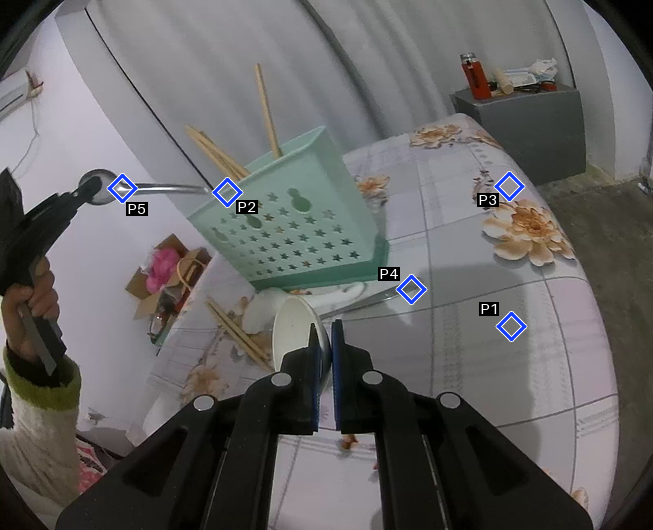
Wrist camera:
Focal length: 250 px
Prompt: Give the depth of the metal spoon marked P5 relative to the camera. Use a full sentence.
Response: The scene depth at the metal spoon marked P5 is 192 mm.

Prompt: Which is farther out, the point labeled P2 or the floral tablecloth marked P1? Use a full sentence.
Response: Looking at the point labeled P2 and the floral tablecloth marked P1, the one further back is the point labeled P2.

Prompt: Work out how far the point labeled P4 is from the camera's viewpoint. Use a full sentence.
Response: The point labeled P4 sits 209 mm from the camera.

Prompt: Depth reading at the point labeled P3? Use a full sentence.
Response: Seen from the camera, the point labeled P3 lies at a depth of 216 mm.

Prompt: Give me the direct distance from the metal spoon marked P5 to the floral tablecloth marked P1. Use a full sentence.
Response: The vector from the metal spoon marked P5 to the floral tablecloth marked P1 has a length of 368 mm.

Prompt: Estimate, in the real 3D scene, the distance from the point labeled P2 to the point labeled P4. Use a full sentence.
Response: The distance of the point labeled P2 from the point labeled P4 is about 186 mm.

